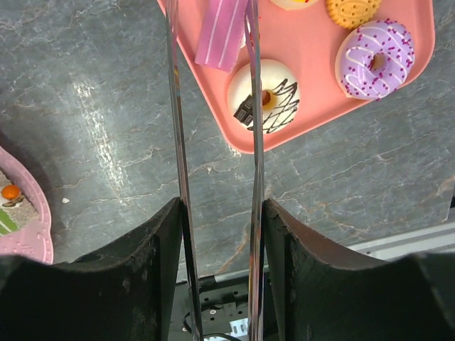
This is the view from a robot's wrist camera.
<question>If only the left half of the picture were blacked out, would the pink tray @ (302, 39) be mostly blacked out too?</question>
<answer>no</answer>
<question>When the white chocolate donut @ (280, 84) and the purple donut @ (377, 56) are slid together sideways, which edge of the purple donut @ (377, 56) makes contact, right or left?</question>
<answer>left</answer>
<question>Turning the photo 90 degrees so its left edge becomes the bottom, would the white chocolate donut @ (280, 84) be below or above the gripper?</question>
<answer>above</answer>
<question>If the two vertical halves of the frame changed places, would the purple donut @ (377, 56) be found to the left of the centre line?</question>
<answer>yes</answer>
<question>In standard image coordinates, is the x value of the pink tray @ (302, 39) greater than half the image width?</question>
<answer>yes</answer>
